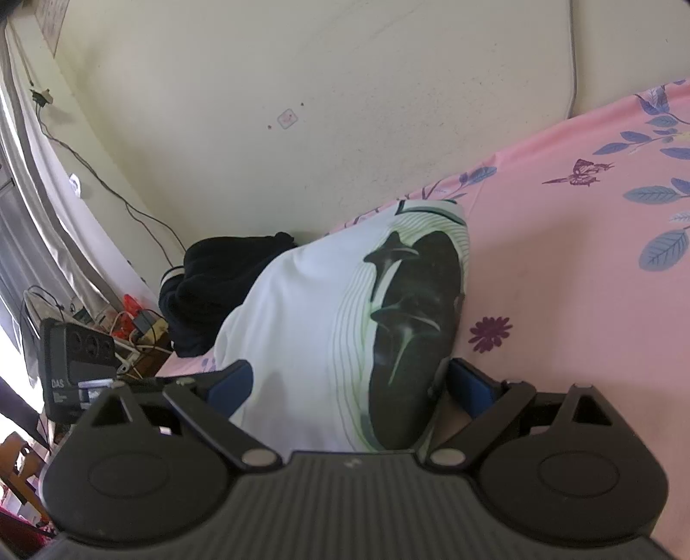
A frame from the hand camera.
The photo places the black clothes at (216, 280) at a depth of 508 mm.
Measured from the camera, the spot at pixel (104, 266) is 879 mm away.
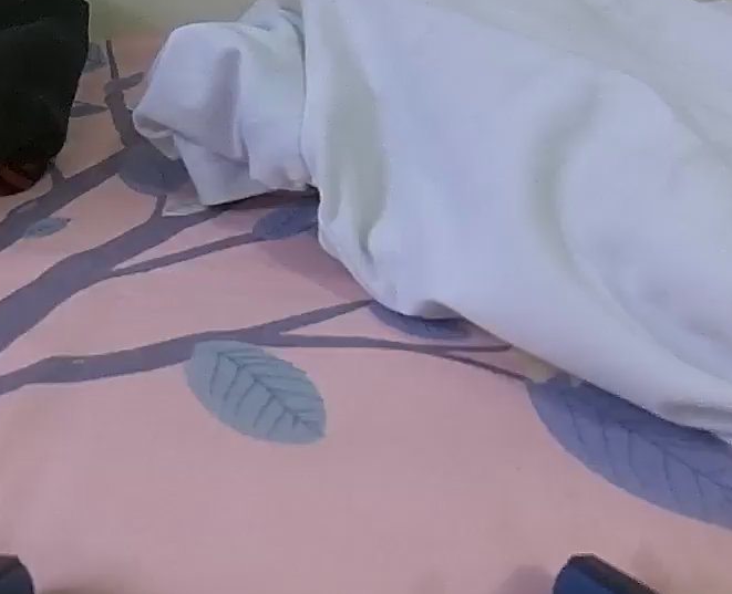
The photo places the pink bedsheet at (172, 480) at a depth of 189 mm.
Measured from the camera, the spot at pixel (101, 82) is 373 mm away.
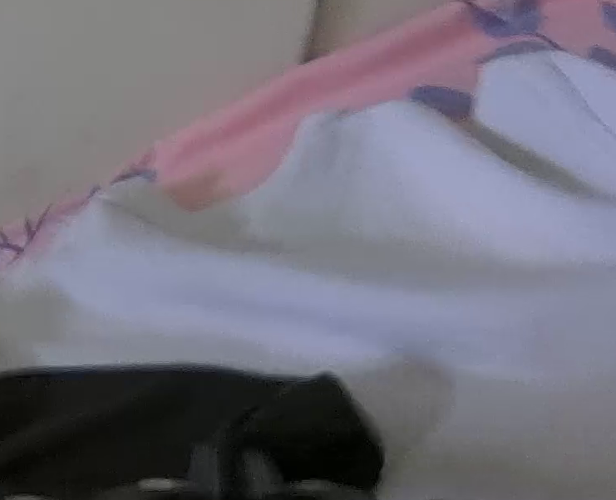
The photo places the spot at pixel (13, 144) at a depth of 409 mm.
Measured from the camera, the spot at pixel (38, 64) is 373 mm away.
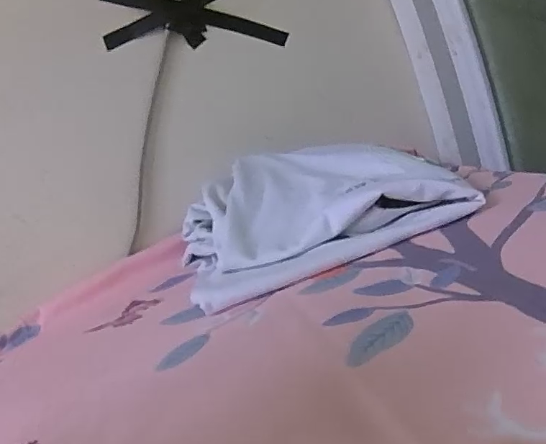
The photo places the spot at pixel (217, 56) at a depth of 593 mm.
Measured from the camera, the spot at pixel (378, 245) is 377 mm away.
